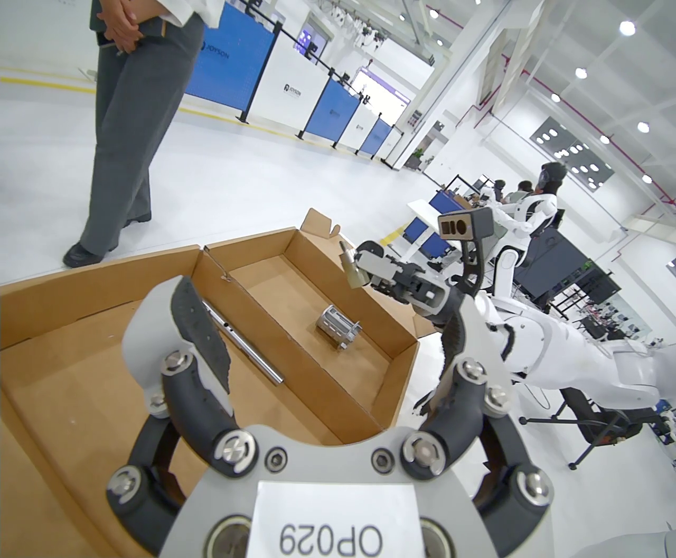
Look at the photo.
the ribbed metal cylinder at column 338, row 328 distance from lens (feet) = 1.3
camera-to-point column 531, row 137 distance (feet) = 17.2
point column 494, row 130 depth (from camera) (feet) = 18.1
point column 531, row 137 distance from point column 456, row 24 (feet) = 9.2
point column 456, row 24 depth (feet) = 15.1
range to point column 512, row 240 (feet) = 7.0
